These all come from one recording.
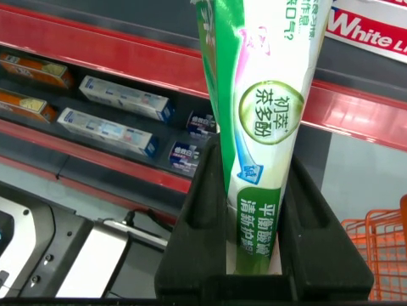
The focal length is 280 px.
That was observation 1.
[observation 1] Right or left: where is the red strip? left
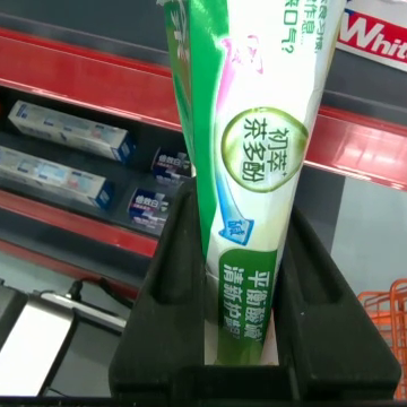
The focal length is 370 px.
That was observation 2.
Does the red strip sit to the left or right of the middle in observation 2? left
